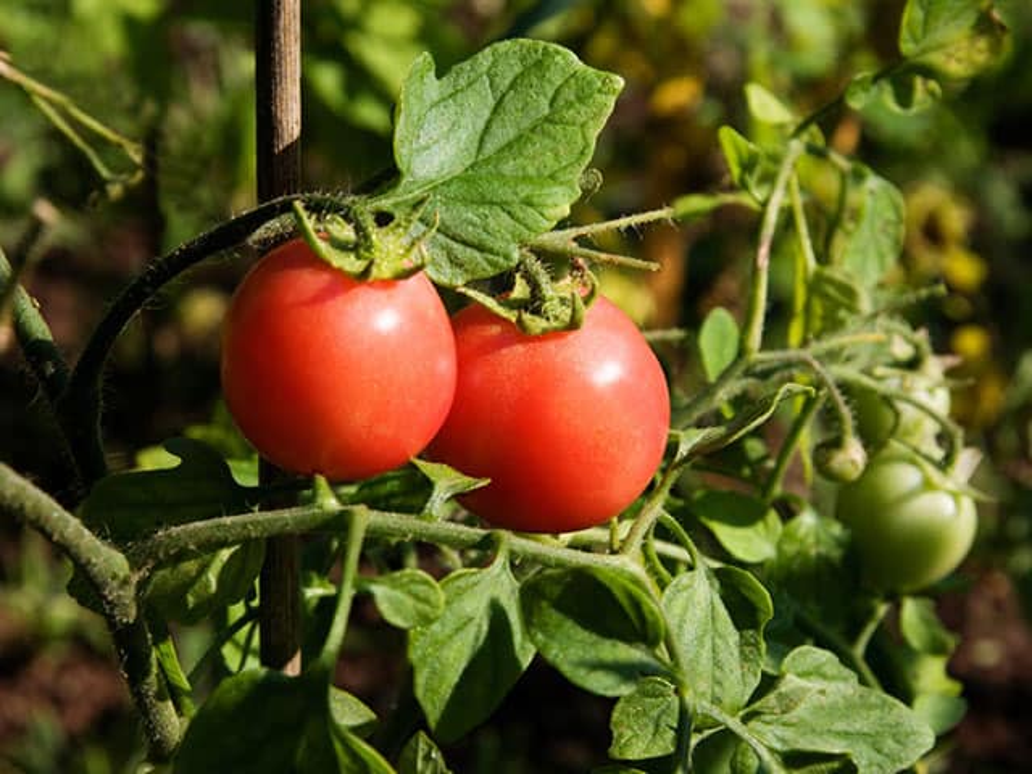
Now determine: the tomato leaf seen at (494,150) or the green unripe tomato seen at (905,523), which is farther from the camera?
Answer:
The green unripe tomato, I'd say.
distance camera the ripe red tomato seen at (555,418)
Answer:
The depth is 431mm.
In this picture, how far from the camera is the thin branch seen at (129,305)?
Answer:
Approximately 430mm.
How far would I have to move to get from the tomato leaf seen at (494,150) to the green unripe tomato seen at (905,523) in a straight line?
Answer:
That's roughly 190mm.
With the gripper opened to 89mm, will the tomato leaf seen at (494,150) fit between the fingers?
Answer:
Yes.
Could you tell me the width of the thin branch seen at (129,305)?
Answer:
roughly 5mm
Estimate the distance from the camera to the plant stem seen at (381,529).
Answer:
401mm.
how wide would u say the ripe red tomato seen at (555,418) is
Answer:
I'd say 50mm.
